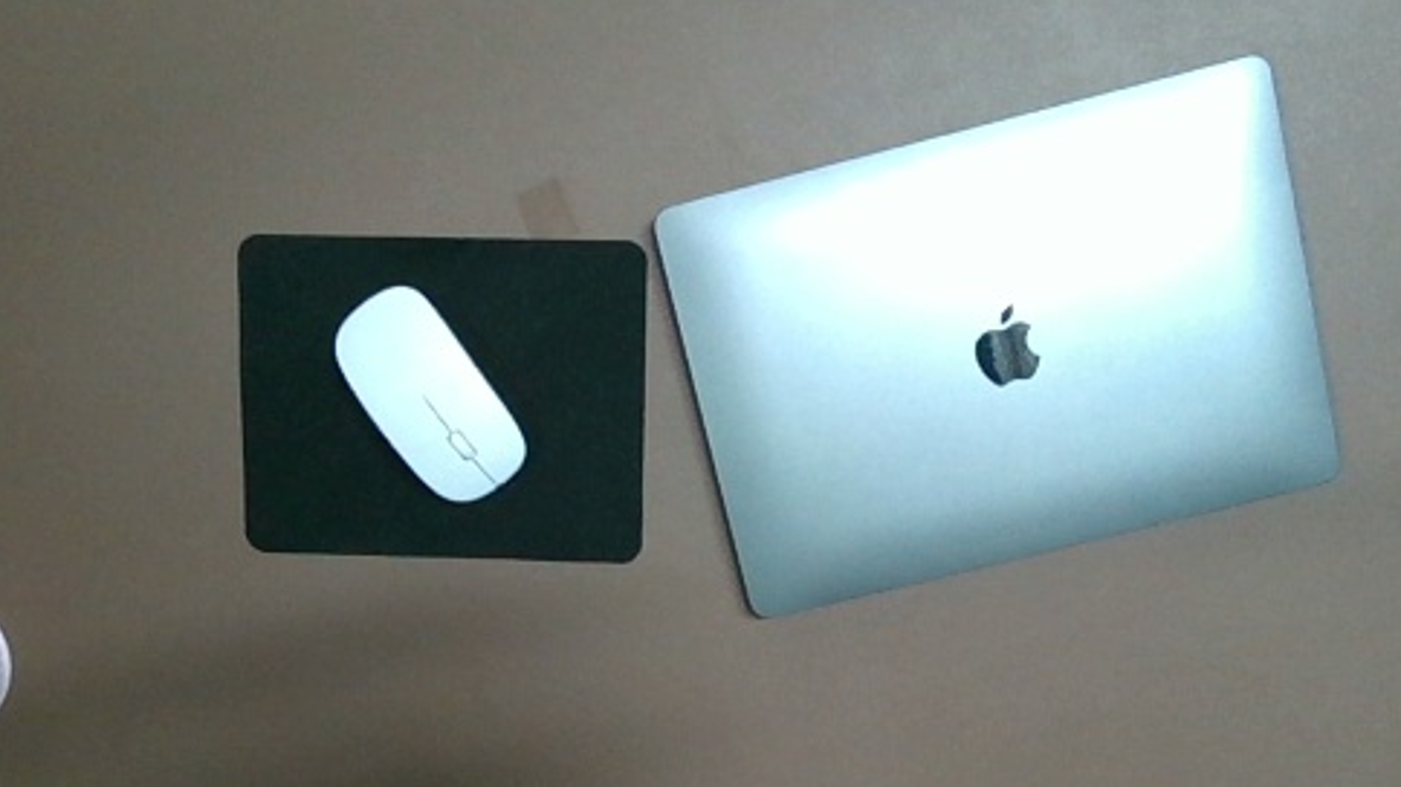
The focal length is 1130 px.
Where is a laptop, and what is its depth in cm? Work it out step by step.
Location: (1020, 337)
Endpoints: (702, 416), (1303, 265)
Span in the image = sqrt((1303 - 702)^2 + (416 - 265)^2) = 620 px
True span ≈ 30.1 cm
Distance from the camera = focal length * true span / span in the image = 1130 * 30.1 / 620 = 54.9 cm
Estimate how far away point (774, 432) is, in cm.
55.9
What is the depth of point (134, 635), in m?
0.59
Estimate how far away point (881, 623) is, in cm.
57.7
